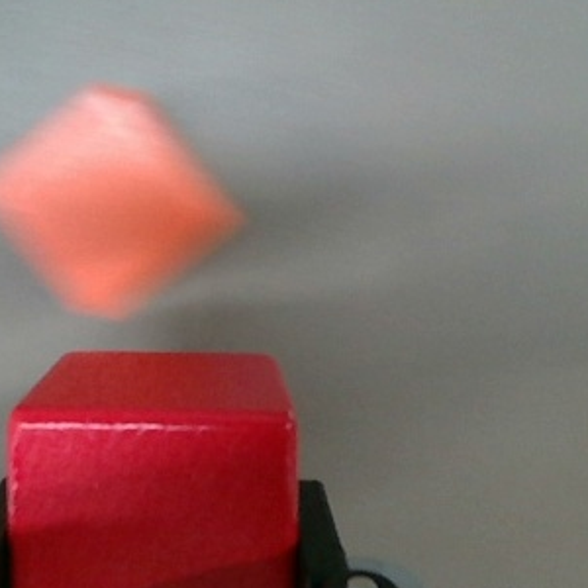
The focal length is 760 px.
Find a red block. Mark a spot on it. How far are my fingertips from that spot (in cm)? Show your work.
Where the fingertips would meet: at (160, 519), depth ≈ 16.4 cm
Red block: at (151, 459), depth ≈ 12.9 cm
Forward = object depth − fingertip depth = 12.9 − 16.4 = -3.5 cm
Right of the fingertips ≈ 0.1 cm
Down from the fingertips ≈ -2.3 cm
Distance = √(forward² + right² + down²) = √((-3.5)² + 0.1² + (-2.3)²) = 4.2 cm
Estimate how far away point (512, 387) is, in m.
0.284
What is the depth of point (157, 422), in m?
0.129
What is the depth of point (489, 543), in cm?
29.1
